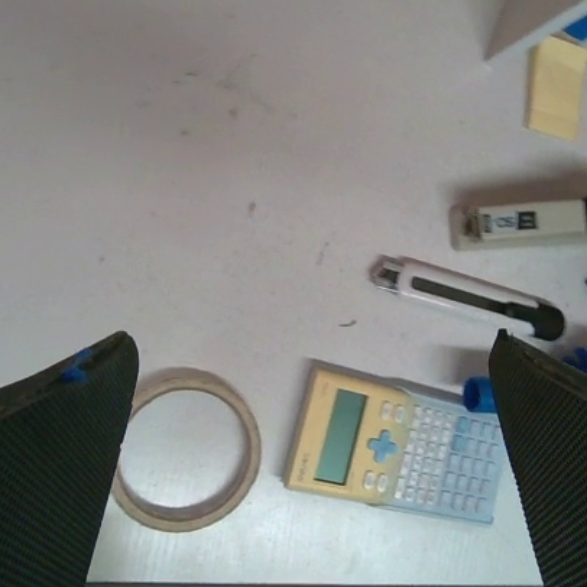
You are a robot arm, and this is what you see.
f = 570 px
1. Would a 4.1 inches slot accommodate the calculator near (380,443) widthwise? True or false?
True
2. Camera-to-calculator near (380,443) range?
15 inches, roughly.
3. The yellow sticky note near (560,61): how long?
around 3 inches
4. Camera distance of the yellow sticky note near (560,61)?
18 inches from the camera.
